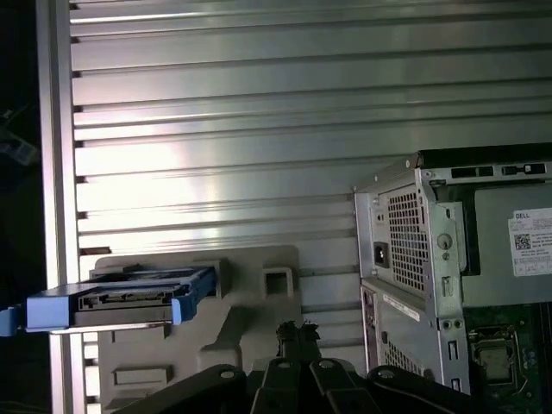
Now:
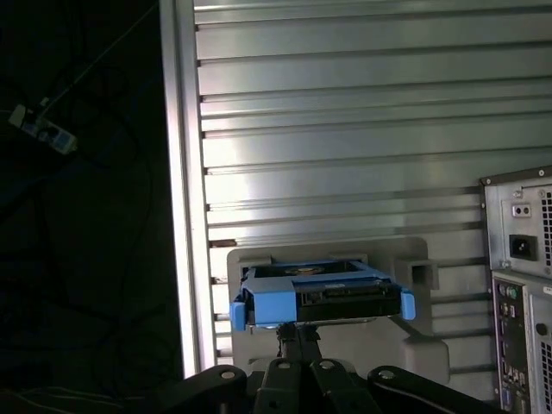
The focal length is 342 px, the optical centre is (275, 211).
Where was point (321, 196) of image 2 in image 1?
[191, 204]
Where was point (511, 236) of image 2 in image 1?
[374, 244]
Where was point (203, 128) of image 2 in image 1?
[76, 138]
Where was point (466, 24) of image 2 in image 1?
[339, 34]
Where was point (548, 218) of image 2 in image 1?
[392, 224]
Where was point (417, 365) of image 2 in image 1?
hidden
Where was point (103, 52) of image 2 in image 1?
hidden
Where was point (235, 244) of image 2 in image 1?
[108, 252]
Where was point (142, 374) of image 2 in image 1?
hidden
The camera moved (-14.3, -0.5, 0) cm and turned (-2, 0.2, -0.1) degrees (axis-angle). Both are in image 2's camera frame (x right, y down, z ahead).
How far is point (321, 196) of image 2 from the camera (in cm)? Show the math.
Same point in image 1: (191, 204)
Lens distortion: small
Corrected for the turn = (191, 204) rotated by (2, -0.2, 0.1) degrees = (190, 192)
Disparity in x = 190 - 321 = -131 px
Pixels from centre = 190 - 275 = -85 px
Depth = (focal length · move right - pixels from centre · move ahead) / disparity = (342 · (-14.3) - (-85) · 0) / (-131) = (-4890.6 - 0) / (-131) = -4890.6 / (-131) = 37.3 cm
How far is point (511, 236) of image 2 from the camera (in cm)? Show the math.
Same point in image 1: (374, 244)
Lens distortion: small
Corrected for the turn = (374, 244) rotated by (2, -0.2, 0.1) degrees = (372, 232)
Disparity in x = 372 - 511 = -139 px
Pixels from centre = 372 - 275 = 97 px
Depth = (focal length · move right - pixels from centre · move ahead) / disparity = (342 · (-14.3) - 97 · 0) / (-139) = (-4890.6 - 0) / (-139) = -4890.6 / (-139) = 35.2 cm
